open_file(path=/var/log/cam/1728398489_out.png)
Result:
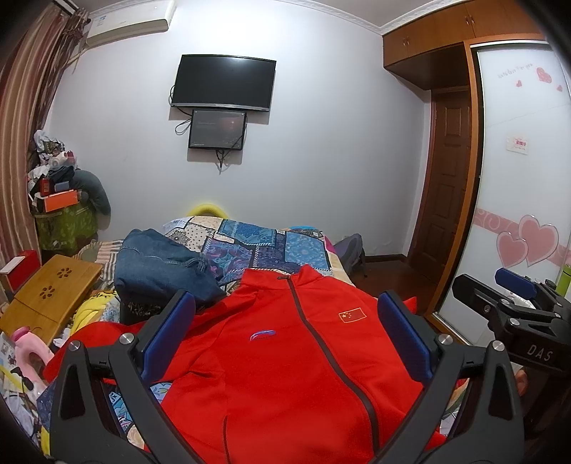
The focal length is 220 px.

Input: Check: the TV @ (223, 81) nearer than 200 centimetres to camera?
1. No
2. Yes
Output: 2. Yes
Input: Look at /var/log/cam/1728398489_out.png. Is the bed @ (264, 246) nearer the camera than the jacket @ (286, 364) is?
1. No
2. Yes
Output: 1. No
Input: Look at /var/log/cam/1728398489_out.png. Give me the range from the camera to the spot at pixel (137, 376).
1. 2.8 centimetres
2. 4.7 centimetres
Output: 2. 4.7 centimetres
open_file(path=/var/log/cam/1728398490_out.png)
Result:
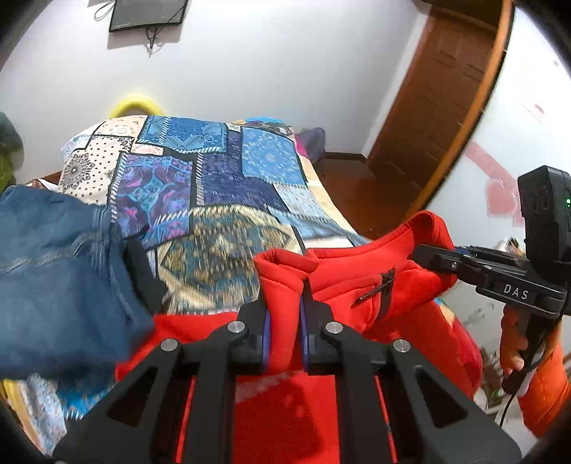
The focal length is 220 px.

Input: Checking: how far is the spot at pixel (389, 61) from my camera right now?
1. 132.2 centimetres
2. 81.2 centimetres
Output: 1. 132.2 centimetres
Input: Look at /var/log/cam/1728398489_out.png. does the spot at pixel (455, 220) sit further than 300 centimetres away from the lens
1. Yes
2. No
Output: 2. No
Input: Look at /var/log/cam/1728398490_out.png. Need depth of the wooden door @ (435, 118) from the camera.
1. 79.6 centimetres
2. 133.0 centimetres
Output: 2. 133.0 centimetres
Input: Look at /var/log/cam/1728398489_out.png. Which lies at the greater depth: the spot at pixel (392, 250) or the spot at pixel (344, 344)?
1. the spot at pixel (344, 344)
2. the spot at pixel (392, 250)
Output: 2. the spot at pixel (392, 250)
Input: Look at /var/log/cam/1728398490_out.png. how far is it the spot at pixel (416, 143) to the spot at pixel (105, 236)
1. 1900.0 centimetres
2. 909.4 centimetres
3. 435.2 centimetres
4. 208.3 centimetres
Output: 4. 208.3 centimetres
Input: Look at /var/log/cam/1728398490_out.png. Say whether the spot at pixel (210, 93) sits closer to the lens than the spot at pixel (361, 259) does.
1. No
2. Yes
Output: 1. No
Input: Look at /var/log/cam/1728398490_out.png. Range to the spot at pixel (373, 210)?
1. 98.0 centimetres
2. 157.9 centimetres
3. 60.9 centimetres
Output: 2. 157.9 centimetres
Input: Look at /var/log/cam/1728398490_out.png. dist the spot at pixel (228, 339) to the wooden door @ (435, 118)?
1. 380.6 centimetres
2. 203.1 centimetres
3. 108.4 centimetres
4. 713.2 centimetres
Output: 2. 203.1 centimetres
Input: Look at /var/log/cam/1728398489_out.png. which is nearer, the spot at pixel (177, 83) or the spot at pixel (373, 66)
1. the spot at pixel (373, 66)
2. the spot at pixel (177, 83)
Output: 2. the spot at pixel (177, 83)
